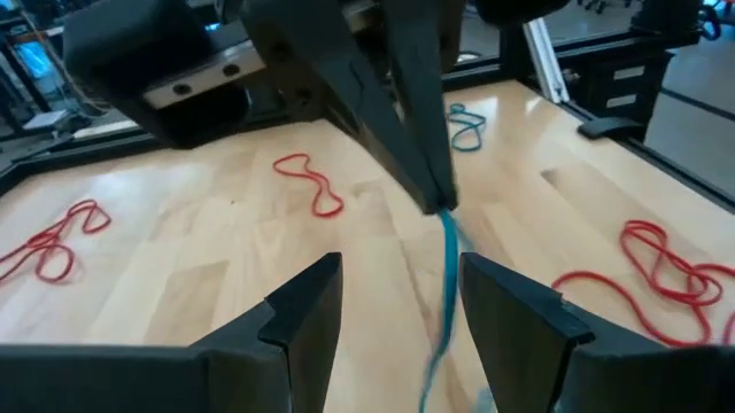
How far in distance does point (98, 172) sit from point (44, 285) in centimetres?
23.4

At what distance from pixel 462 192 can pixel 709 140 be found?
209.3 centimetres

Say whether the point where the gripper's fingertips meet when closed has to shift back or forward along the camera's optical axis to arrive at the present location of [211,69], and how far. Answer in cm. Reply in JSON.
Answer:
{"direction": "forward", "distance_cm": 2.7}

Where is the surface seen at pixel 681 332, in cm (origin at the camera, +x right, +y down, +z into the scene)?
(16.5, 6.5, 19.6)

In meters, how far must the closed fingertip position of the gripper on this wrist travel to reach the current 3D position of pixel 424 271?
0.16

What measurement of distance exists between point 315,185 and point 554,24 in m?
3.87

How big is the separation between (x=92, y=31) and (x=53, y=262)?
0.33 m

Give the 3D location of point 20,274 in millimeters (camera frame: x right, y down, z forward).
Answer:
(-321, 59, 337)

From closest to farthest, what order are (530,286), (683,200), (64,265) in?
(530,286)
(683,200)
(64,265)

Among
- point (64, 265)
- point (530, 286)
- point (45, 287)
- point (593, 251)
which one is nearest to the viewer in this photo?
point (530, 286)

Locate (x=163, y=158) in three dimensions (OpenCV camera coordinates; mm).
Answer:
(-282, -70, 504)

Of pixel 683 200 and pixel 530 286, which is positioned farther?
pixel 683 200

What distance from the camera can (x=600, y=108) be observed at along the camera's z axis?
57.1 cm

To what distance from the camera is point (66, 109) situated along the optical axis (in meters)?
3.58

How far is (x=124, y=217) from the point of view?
392 mm

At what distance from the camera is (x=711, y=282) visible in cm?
21.6

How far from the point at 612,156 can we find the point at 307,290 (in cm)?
35.9

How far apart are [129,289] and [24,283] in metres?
0.12

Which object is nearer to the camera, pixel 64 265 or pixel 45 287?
pixel 45 287

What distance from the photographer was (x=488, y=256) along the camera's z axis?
0.866 feet

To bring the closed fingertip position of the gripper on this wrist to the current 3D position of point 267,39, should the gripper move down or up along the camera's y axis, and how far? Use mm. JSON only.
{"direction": "up", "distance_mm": 73}

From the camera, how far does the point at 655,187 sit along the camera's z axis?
0.30 metres

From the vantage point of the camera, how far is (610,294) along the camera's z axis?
0.728 feet

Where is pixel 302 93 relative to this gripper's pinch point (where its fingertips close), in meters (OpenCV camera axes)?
(-0.037, -0.065, 0.035)

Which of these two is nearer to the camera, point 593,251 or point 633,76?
point 593,251

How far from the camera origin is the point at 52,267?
0.34m

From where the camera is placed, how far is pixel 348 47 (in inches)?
4.51
